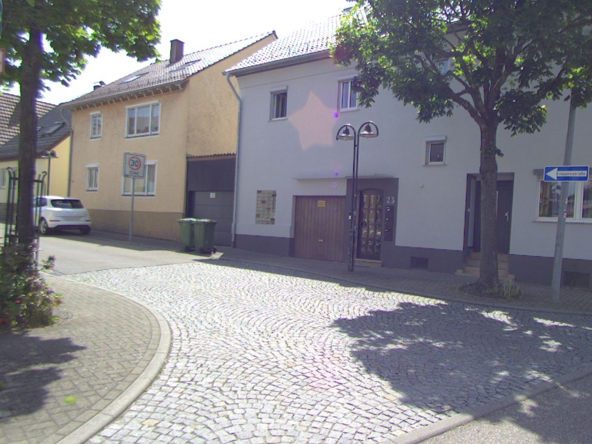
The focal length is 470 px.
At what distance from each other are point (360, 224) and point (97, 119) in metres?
16.5

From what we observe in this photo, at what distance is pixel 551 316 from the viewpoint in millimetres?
7453

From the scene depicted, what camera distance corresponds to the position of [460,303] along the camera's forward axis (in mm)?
8403

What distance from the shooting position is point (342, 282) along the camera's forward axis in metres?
9.98

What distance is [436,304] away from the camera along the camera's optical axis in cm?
813

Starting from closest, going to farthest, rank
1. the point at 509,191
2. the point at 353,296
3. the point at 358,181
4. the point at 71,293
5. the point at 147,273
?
the point at 71,293
the point at 353,296
the point at 147,273
the point at 509,191
the point at 358,181

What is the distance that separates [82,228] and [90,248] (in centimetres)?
703

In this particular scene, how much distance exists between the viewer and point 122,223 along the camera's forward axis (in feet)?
75.4

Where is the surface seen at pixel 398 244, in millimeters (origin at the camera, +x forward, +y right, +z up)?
(13636, 3025, -642)

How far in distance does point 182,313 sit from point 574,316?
6.48 meters

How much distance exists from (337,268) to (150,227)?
12.2 metres

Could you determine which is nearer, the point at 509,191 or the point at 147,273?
the point at 147,273

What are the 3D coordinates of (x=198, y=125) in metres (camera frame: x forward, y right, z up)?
(20.90, -4.20, 4.02)

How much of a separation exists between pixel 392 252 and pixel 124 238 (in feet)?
35.1

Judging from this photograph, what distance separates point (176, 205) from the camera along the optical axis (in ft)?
67.3

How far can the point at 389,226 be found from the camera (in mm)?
13811

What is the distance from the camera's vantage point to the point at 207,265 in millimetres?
12211

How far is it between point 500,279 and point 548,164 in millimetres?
3275

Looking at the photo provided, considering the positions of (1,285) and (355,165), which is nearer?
(1,285)

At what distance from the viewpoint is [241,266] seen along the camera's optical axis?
1226 centimetres

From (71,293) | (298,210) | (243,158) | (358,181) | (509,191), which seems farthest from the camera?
(243,158)

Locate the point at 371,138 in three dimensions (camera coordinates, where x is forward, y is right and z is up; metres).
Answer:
(14.33, 2.32, 2.48)

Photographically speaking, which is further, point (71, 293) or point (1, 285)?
point (71, 293)
